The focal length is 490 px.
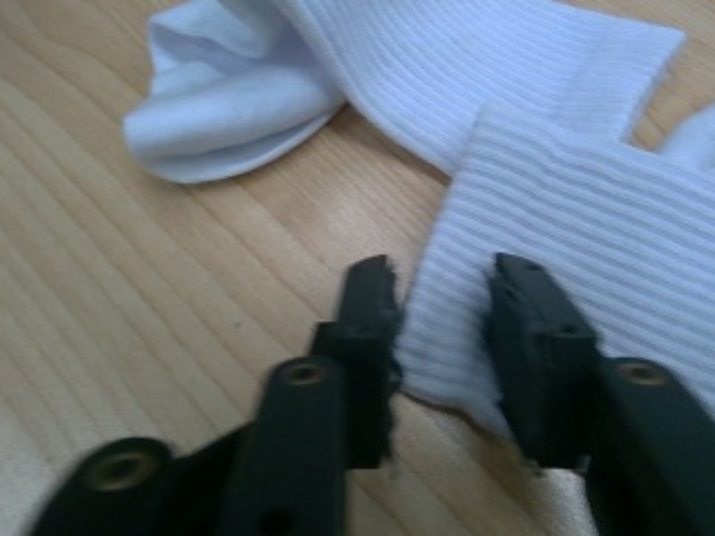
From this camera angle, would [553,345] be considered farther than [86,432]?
No

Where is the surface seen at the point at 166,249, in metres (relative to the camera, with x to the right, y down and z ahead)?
(-0.049, -0.005, 0.130)

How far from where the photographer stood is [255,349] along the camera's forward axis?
11.7 centimetres

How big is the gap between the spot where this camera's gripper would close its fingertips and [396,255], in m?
0.02

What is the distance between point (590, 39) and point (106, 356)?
0.15m

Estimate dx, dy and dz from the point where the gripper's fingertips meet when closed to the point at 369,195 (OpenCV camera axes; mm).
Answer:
(-15, -26, 18)

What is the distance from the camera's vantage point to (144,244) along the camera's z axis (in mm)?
131

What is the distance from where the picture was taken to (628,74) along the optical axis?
0.12 meters

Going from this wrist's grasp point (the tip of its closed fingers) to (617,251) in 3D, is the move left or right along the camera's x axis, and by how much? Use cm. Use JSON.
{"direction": "right", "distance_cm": 3.9}

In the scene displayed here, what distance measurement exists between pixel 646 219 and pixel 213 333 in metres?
0.10

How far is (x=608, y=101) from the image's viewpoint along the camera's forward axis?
0.12 metres

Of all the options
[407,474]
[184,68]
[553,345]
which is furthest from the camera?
[184,68]

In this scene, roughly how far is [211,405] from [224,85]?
0.08 metres

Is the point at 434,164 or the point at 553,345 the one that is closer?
the point at 553,345

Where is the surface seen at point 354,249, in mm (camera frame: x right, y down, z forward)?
(-1, -5, 124)

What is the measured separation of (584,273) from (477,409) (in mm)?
38

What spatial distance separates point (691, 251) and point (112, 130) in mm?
157

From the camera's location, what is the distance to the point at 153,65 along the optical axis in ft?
0.48

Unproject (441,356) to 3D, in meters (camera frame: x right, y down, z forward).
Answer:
(0.016, 0.016, 0.089)

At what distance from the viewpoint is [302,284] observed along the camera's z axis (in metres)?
0.12

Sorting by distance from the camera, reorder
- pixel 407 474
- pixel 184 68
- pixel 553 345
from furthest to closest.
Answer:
pixel 184 68
pixel 407 474
pixel 553 345

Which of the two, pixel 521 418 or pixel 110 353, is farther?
pixel 110 353

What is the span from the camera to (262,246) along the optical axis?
12.7 cm

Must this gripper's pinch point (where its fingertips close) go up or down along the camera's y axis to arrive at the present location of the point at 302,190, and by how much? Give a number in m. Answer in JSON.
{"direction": "up", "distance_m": 0.027}

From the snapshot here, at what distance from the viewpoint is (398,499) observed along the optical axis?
3.96 inches

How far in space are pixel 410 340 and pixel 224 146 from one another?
0.07 meters

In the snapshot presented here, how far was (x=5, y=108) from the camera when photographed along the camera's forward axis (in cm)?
15.6
